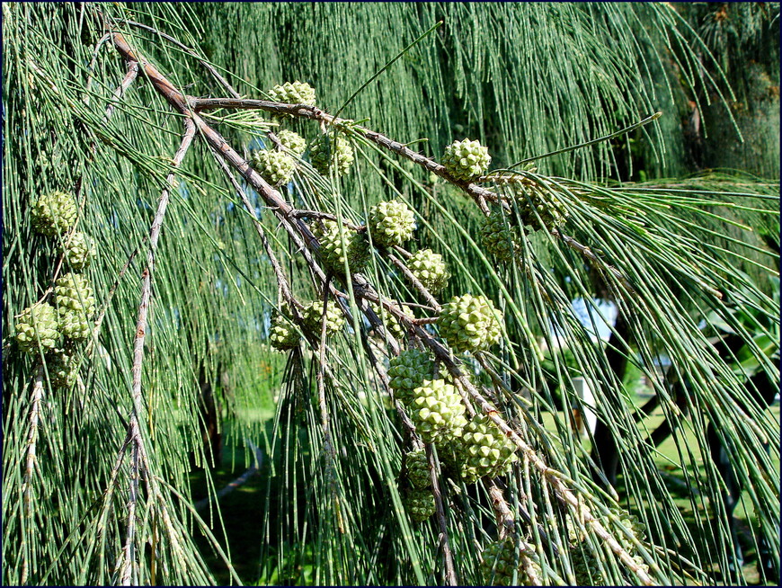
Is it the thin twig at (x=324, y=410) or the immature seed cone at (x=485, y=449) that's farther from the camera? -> thin twig
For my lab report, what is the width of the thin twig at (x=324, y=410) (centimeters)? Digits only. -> 0.2
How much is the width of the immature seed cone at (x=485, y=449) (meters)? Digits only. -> 0.015
